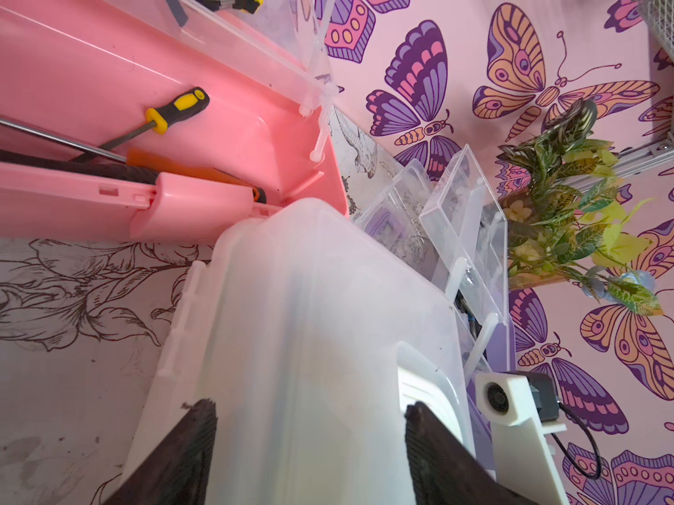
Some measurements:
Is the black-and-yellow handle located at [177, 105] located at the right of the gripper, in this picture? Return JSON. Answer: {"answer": false}
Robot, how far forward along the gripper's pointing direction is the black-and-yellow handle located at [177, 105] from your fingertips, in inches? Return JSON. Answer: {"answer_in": 7.4}
